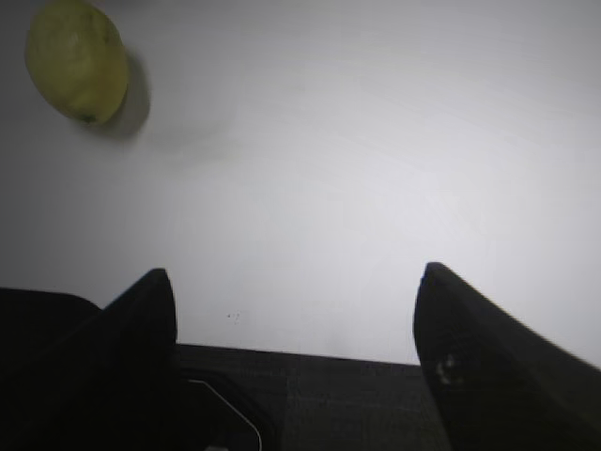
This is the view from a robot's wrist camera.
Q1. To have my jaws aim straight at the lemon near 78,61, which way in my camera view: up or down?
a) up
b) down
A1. a) up

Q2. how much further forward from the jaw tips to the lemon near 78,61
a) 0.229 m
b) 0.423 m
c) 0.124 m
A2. a) 0.229 m

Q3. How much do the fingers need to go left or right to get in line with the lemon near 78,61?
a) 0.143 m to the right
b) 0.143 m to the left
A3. b) 0.143 m to the left

